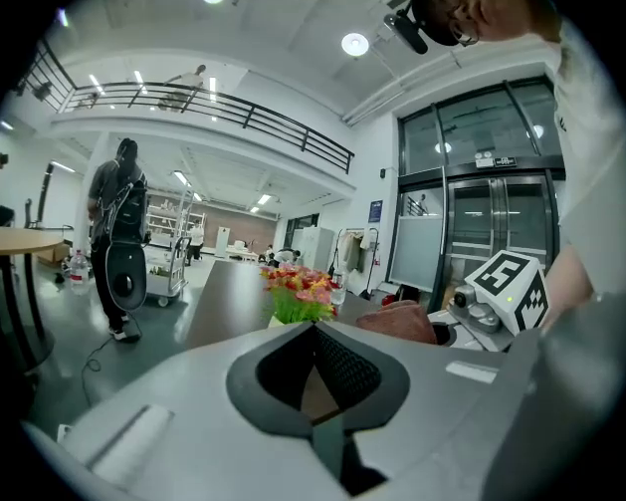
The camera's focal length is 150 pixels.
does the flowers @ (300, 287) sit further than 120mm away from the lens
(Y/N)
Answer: Y
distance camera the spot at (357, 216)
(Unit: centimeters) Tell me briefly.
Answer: The z-distance from the camera to the spot at (357, 216) is 328.7cm.
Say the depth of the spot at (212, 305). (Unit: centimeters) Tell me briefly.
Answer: From the lens, the spot at (212, 305) is about 40.7cm away.
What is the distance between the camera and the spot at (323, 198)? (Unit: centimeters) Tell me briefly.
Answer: From the viewpoint of this photo, the spot at (323, 198) is 443.8cm away.
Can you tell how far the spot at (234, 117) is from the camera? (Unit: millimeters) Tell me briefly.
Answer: The depth of the spot at (234, 117) is 2159mm.
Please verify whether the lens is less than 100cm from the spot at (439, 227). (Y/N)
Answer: N
